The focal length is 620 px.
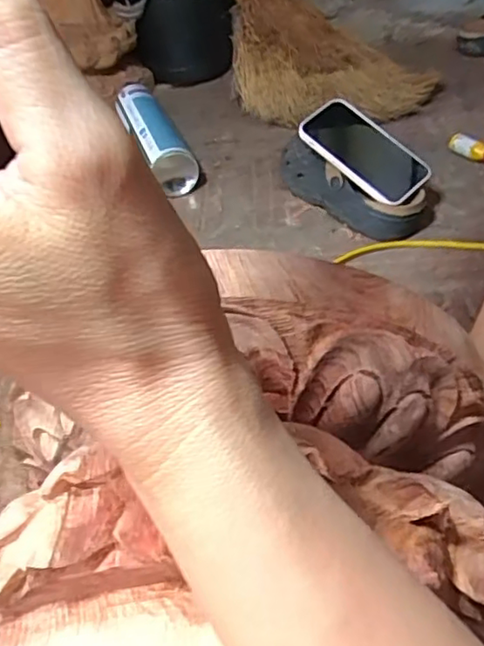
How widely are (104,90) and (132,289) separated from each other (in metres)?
0.95

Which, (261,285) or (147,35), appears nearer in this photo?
(261,285)

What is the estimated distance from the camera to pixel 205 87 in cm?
108.4

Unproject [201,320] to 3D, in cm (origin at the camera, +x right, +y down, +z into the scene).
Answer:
(-0.9, -0.1, 13.4)

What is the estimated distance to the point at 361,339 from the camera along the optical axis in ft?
0.84

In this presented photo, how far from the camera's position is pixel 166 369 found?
0.436 feet

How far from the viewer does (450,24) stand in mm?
1173

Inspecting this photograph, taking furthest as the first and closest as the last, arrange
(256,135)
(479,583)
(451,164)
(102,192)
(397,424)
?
1. (256,135)
2. (451,164)
3. (397,424)
4. (479,583)
5. (102,192)

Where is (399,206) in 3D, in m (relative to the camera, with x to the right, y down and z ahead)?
(0.173, -0.129, 0.678)

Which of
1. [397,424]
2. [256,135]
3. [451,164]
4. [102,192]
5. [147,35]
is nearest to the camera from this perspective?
[102,192]

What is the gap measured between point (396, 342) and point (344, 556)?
139 mm

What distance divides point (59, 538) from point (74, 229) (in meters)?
0.14

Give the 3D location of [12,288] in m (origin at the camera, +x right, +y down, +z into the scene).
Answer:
(-0.045, -0.007, 0.119)

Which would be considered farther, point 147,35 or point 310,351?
point 147,35

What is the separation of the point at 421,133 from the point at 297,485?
0.88m

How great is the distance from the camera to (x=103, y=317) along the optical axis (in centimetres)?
12.4

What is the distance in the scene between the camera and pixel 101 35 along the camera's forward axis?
951 mm

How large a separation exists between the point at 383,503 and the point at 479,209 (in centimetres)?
61.6

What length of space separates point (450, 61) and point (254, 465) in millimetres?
1173

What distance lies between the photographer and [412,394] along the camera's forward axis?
10.56 inches

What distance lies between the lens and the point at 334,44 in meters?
0.96

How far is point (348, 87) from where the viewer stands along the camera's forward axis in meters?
0.93

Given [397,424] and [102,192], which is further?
[397,424]
